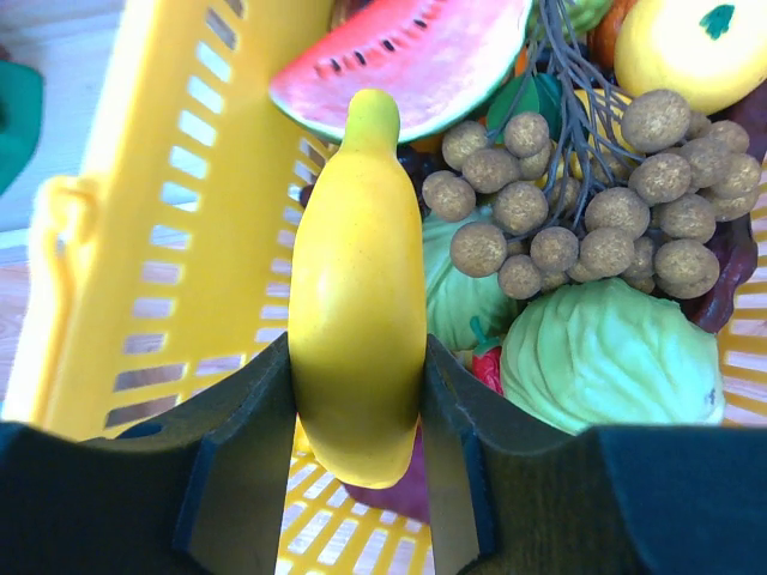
(1) Can you tell how far the yellow basket is from the camera in centimeters? No need to be exact. Just the number.
Solution: 19
(2) How wide is the yellow fruit at (357, 286), for grasping purposes in centimeters? No need to be exact. Just the number.
Solution: 3
(3) What's the biggest dimension of the yellow fruit at (357, 286) in centimeters? No need to be exact. Just the number.
Solution: 12
(4) Report the depth value at the yellow fruit at (357, 286). Report lengths in centimeters. No need to be exact. Just the number.
Solution: 11
